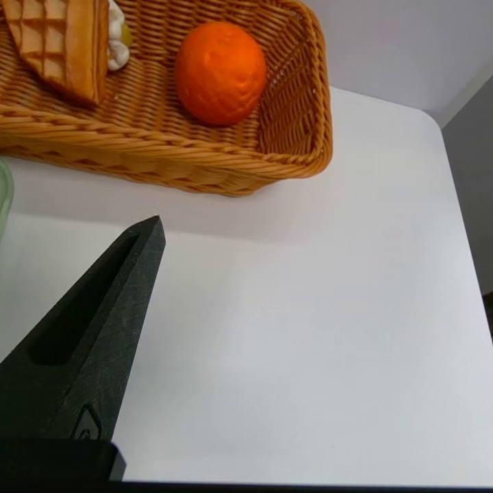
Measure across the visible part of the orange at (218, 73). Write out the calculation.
Real size ~ 7.1 cm
Edges: (175, 73), (266, 73)
Apparent size = 266 - 175 = 91 px
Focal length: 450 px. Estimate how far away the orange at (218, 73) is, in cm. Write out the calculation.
Depth = focal length * real size / apparent size = 450 * 7.1 / 91 = 35.1 cm
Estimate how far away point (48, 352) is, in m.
0.078
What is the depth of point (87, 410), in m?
0.075
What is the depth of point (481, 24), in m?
0.436
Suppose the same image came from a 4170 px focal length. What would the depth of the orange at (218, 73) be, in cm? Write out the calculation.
Depth = focal length * real size / apparent size = 4170 * 7.1 / 91 = 325.4 cm
